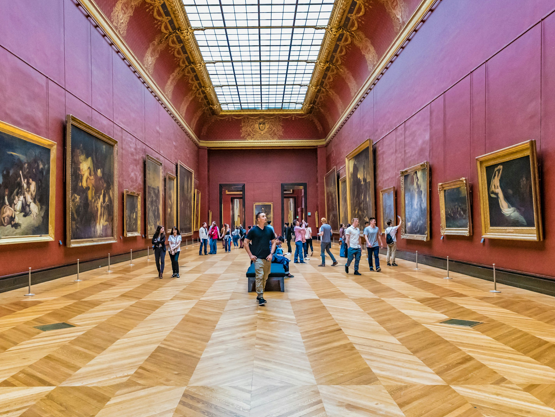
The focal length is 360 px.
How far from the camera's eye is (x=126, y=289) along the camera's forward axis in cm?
832

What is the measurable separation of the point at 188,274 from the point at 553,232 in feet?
29.9

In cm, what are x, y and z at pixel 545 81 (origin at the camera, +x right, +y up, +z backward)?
(536, 253, -758)

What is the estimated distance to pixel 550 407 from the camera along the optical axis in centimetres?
293

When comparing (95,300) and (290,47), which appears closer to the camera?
(95,300)

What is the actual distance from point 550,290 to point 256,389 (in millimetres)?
7015

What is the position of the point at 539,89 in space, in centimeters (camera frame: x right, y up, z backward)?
(536, 241, -773)

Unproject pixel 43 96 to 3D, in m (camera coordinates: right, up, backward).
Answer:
(-6.31, 3.00, -9.55)

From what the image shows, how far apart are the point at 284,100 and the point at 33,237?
73.3 feet

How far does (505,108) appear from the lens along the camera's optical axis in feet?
29.0

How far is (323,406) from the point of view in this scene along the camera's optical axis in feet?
9.62

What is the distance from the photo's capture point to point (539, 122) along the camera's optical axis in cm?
778

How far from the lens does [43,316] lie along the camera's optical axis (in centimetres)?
583

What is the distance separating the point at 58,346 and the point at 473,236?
396 inches

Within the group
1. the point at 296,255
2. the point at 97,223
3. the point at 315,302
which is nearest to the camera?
the point at 315,302

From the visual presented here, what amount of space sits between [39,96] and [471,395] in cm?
1108

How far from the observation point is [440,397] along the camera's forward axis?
3.09m

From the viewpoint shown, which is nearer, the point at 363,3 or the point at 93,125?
the point at 93,125

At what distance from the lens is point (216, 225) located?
64.8ft

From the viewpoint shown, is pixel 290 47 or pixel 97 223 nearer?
pixel 97 223

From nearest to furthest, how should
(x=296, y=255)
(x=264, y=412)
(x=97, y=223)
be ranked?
(x=264, y=412) < (x=97, y=223) < (x=296, y=255)

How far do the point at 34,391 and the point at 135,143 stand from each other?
47.4ft

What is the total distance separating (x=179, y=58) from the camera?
20018mm
